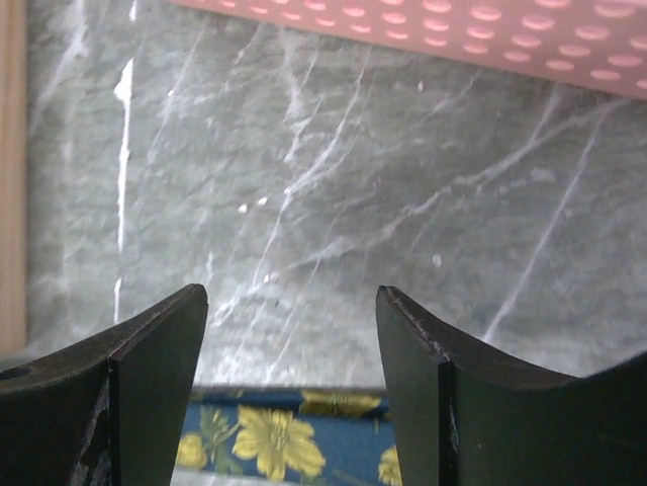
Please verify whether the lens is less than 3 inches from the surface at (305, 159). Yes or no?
no
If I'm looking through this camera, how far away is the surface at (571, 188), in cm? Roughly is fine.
18 centimeters
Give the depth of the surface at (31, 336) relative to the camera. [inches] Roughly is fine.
10 inches
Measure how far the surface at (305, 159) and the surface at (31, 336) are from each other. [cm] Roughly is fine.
19 centimeters
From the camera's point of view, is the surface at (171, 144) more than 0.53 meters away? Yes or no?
no
